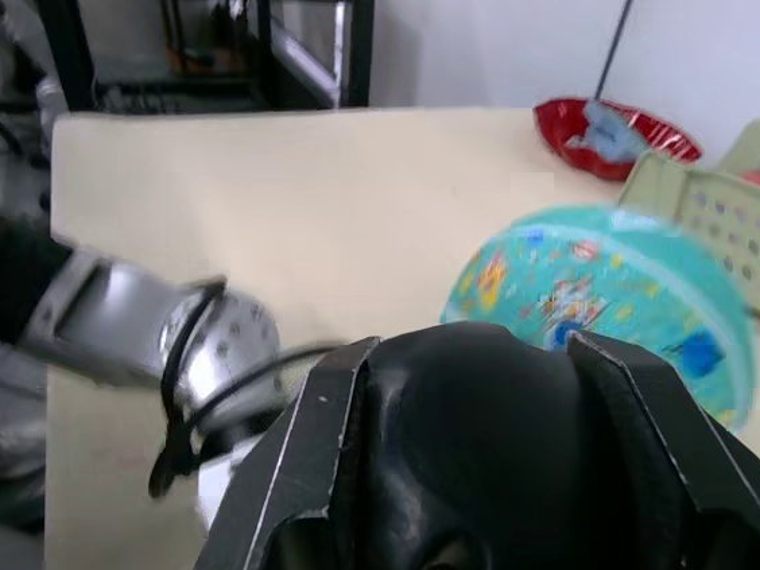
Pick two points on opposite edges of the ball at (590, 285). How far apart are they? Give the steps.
Actual size ~ 14.1 cm
Opposite edges: (484, 245), (754, 347)
Size in pixels = sqrt((754 - 484)**2 + (347 - 245)**2) = 289 px
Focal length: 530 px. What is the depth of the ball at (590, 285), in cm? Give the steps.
Depth = focal length * actual size / size in pixels = 530 * 14.1 / 289 = 25.9 cm
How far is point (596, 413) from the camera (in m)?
0.074
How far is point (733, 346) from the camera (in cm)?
23.5
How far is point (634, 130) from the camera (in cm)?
74.7
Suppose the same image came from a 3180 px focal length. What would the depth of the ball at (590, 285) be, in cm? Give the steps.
Depth = focal length * actual size / size in pixels = 3180 * 14.1 / 289 = 155.1 cm
